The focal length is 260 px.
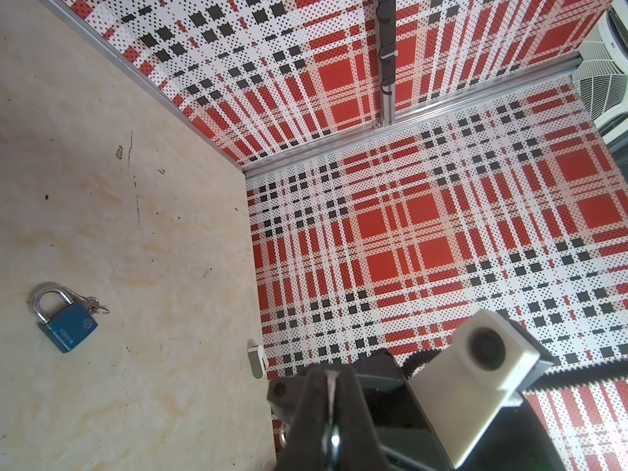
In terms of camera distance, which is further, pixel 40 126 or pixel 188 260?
pixel 188 260

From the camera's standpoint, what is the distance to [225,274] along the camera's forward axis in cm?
59.4

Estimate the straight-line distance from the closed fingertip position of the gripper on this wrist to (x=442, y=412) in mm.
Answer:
116

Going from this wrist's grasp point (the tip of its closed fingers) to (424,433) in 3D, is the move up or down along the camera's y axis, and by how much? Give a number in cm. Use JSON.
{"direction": "down", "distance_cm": 5.2}

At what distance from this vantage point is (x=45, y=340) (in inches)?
11.14

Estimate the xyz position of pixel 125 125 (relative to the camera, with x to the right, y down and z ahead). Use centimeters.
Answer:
(-29.6, -16.3, 43.8)

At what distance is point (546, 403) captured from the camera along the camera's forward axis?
0.54m

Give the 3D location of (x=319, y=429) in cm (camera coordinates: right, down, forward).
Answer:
(0.2, 4.4, 6.5)

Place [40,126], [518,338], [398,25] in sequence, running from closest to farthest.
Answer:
[518,338]
[40,126]
[398,25]

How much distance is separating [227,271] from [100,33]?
1.441ft

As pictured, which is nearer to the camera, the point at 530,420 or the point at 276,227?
the point at 530,420

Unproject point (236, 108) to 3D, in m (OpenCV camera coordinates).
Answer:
(-0.186, -0.287, 0.652)

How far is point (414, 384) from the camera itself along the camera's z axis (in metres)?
0.18

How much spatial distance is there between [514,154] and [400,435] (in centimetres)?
76.6

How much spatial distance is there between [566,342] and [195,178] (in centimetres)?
86.8

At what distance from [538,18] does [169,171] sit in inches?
31.94

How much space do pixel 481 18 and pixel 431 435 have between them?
68.8 cm

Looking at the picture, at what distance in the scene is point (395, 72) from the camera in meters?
0.56

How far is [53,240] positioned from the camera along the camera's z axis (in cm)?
30.9

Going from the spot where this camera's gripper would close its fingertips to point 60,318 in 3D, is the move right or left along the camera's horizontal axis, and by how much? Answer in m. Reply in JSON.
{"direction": "left", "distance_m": 0.261}

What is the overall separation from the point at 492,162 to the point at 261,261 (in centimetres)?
68.5

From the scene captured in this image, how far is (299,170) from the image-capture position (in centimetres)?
83.0

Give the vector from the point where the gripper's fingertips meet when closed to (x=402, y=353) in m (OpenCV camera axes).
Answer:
(0.213, 0.221, 0.547)

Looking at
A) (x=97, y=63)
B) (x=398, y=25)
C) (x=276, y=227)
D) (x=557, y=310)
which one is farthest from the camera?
(x=276, y=227)

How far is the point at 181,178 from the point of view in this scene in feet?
1.74

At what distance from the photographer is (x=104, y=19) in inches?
17.56

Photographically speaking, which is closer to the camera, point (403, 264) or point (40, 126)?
point (40, 126)
